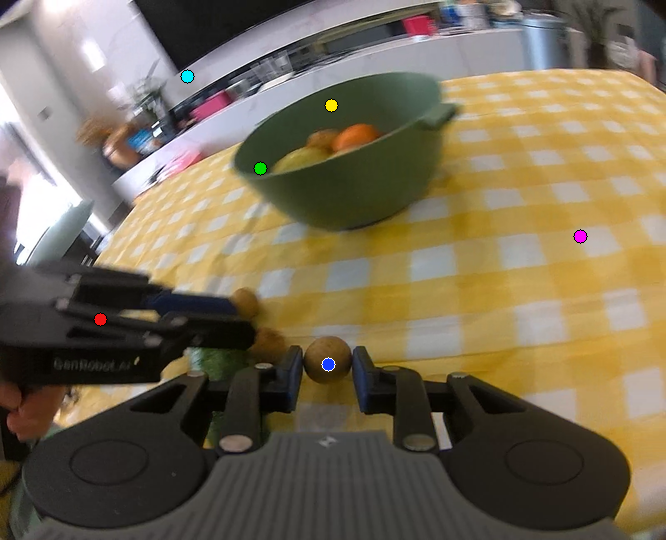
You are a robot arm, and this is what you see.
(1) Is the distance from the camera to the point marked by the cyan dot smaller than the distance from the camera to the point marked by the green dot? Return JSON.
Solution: {"estimate": false}
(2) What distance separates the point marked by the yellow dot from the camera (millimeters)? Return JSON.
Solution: {"estimate_mm": 312}
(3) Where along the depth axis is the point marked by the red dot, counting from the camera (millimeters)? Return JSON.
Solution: {"estimate_mm": 114}
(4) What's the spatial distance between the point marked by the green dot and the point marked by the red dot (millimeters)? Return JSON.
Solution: {"estimate_mm": 217}
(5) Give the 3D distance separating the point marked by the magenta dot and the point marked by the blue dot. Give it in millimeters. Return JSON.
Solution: {"estimate_mm": 189}
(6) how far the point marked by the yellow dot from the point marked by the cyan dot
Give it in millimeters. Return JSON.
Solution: {"estimate_mm": 1998}
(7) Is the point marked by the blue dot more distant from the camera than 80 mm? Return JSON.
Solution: {"estimate": true}
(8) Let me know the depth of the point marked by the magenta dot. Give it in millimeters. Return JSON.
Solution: {"estimate_mm": 162}
